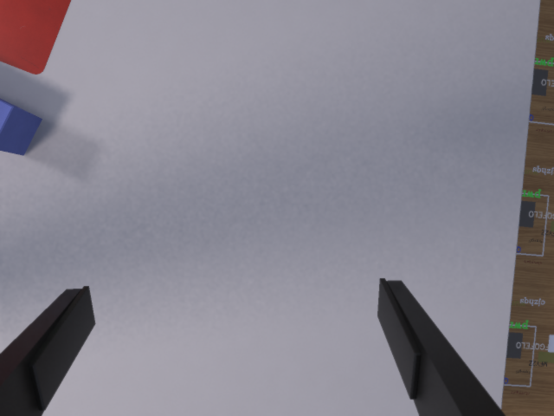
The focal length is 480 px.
### At what distance from the camera does the surface at (413, 18) appear (cm)?
Approximately 47.2 cm

### Checking: how far is the surface at (105, 360) from my camera right now (cm)?
Approximately 44.9 cm

### Camera-to-surface at (433, 16) range (cm)?
Approximately 47.4 cm

